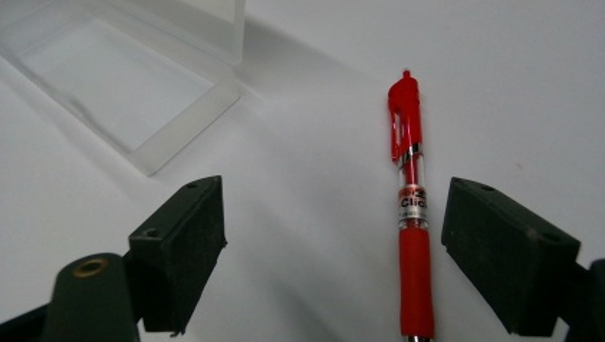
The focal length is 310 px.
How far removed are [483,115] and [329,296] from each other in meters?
0.121

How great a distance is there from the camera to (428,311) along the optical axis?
0.111 meters

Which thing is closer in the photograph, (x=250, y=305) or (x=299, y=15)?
(x=250, y=305)

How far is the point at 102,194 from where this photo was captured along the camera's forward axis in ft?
0.511

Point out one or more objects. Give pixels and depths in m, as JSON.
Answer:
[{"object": "red pen", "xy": [413, 214], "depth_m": 0.128}]

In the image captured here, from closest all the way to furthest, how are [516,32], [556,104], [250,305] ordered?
[250,305], [556,104], [516,32]

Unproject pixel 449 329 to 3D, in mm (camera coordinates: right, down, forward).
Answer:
(53, 58, 112)

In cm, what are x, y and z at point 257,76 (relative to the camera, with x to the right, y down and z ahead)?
(-2.7, -5.8, 19.1)

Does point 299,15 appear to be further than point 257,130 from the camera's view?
Yes

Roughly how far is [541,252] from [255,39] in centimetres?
19.8

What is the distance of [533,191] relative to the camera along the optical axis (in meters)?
0.138

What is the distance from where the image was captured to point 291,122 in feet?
0.557

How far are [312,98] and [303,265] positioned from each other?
94mm

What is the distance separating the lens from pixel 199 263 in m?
0.078

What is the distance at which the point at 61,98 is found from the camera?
197 mm

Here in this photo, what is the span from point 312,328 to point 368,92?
0.407 ft

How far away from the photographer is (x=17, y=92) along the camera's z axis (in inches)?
8.02

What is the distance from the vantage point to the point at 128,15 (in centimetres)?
24.1
